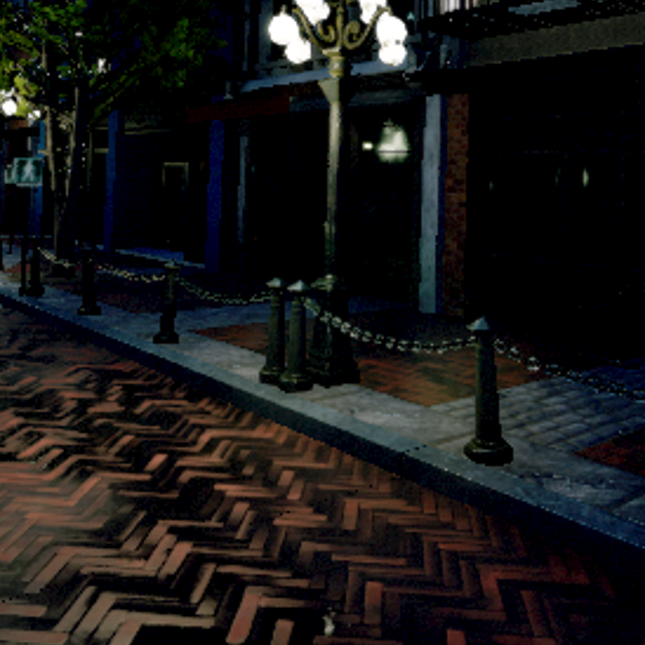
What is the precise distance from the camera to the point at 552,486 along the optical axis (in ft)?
14.9

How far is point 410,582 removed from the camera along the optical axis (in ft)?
12.4

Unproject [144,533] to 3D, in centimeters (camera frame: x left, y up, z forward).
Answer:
(90, -103, 421)

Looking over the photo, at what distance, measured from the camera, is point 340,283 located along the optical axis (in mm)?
6537

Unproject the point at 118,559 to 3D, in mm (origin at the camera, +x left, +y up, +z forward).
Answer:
(955, -1071, 3938)

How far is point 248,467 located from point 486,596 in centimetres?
194

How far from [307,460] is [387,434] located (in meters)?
0.56

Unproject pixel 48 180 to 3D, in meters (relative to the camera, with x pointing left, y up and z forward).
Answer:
(8.13, 4.33, 22.37)

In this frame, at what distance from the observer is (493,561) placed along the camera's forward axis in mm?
3980

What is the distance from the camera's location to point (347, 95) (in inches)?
248

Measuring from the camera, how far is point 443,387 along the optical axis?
674 centimetres

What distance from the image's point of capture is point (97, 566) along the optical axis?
3.87m

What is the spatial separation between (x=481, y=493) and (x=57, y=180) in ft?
35.5

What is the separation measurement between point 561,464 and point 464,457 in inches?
23.2

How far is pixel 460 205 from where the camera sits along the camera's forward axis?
1029 cm

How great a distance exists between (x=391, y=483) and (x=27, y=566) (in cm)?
209

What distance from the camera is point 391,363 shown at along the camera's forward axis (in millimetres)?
7589
